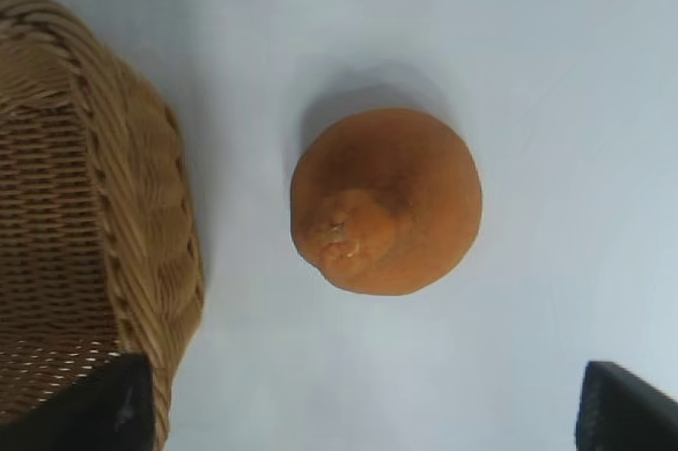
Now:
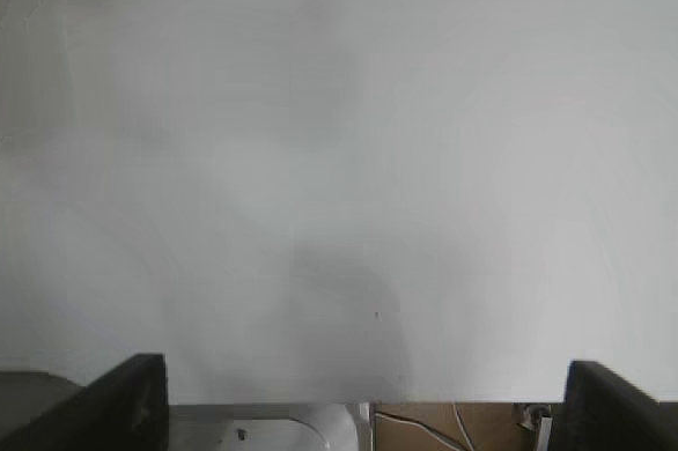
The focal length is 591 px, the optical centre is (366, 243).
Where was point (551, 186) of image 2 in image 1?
out of view
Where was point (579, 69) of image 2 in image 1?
out of view
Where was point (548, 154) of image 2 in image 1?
out of view
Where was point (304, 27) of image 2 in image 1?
[458, 364]
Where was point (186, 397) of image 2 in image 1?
out of view
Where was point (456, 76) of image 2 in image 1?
hidden
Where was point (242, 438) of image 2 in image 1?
out of view
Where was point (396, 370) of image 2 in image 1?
out of view
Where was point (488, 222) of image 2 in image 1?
out of view
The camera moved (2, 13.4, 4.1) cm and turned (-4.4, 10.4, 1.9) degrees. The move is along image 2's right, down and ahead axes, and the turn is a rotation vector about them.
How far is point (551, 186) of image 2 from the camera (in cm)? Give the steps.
Match in image 1: out of view, so can't triangulate
Estimated depth: about 28.3 cm
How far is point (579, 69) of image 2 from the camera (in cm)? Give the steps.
Match in image 1: out of view, so can't triangulate
Estimated depth: about 26.9 cm
